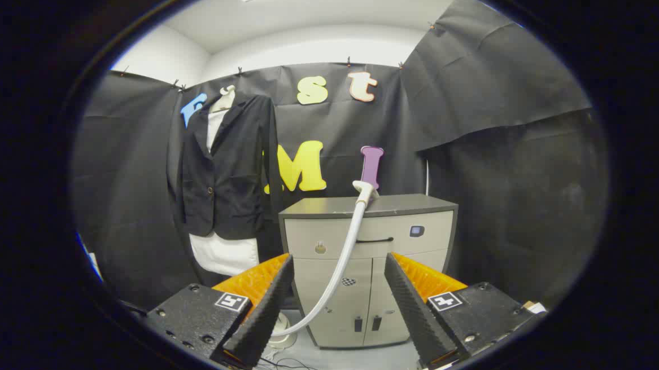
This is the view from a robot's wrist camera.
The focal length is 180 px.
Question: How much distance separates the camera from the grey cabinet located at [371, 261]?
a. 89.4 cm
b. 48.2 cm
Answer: b

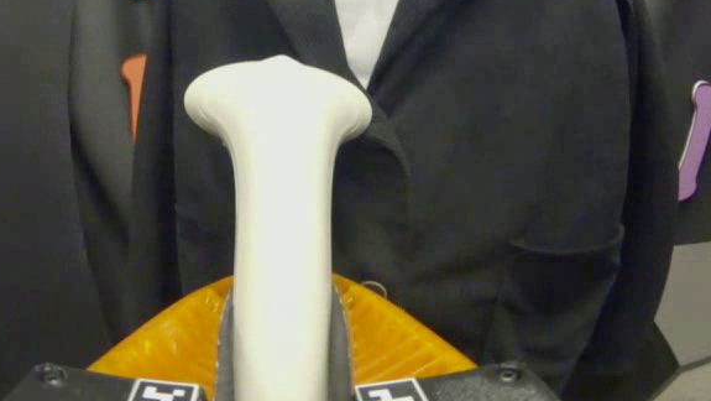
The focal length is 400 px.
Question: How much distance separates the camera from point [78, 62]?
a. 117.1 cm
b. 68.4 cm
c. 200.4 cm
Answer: b

